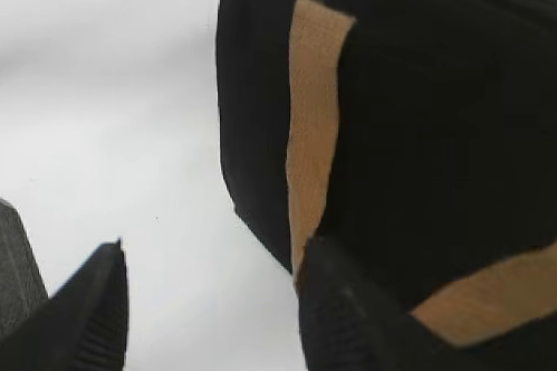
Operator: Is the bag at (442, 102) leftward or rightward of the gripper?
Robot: right
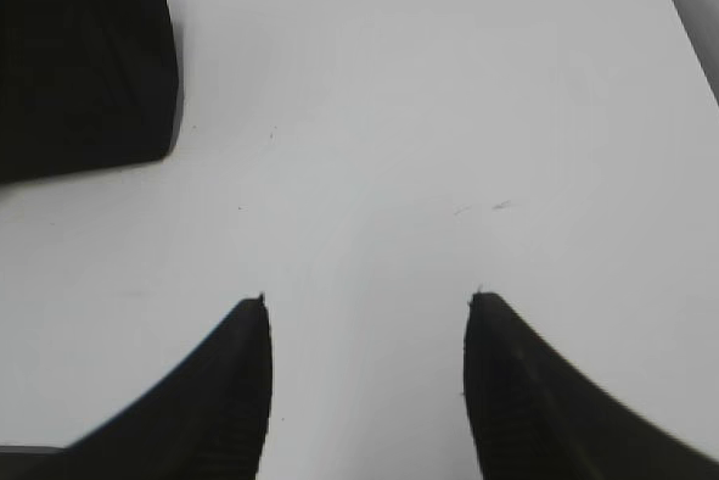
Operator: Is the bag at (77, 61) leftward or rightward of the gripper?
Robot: left
